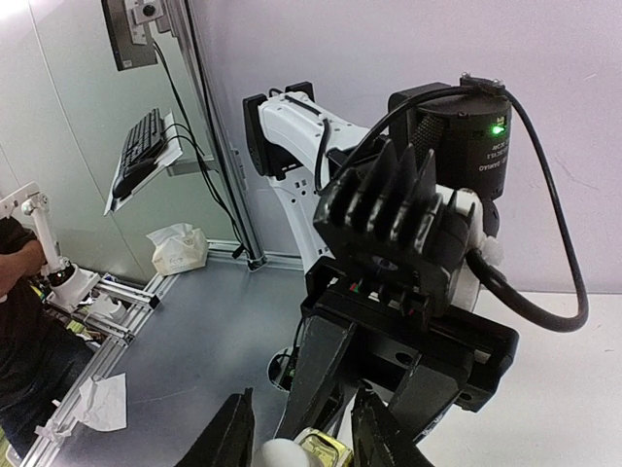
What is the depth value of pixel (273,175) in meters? Roughly 0.459 m
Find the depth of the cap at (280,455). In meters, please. Roughly 0.074 m
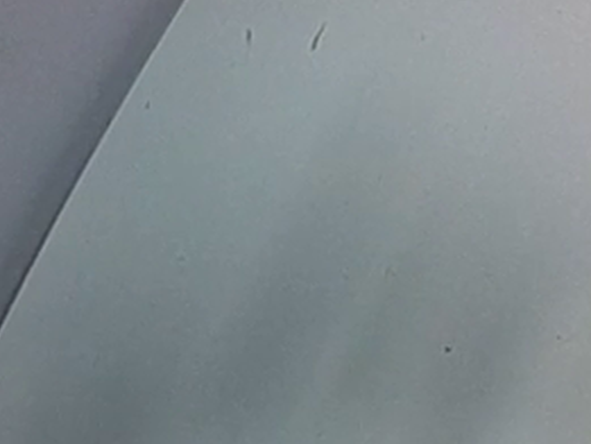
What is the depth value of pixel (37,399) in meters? Roughly 0.537 m
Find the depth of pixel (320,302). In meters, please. Roughly 0.472 m
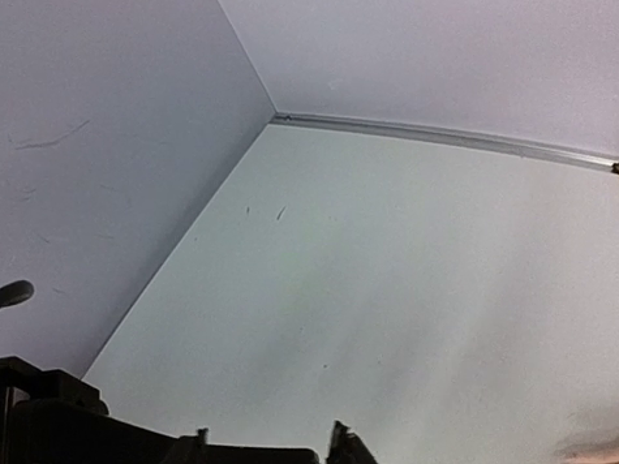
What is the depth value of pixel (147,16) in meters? Roughly 0.598 m
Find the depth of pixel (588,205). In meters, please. Roughly 0.503 m
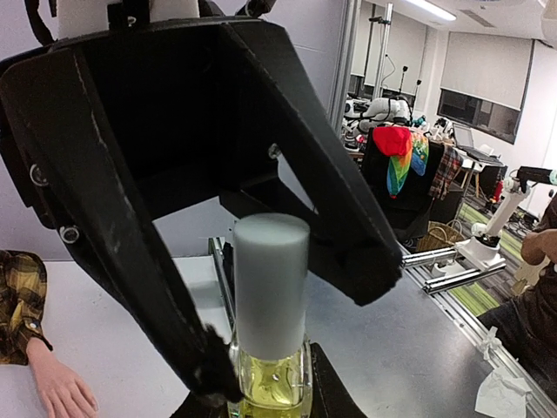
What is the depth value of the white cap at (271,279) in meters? Roughly 0.056 m
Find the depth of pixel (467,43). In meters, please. Roughly 3.926 m
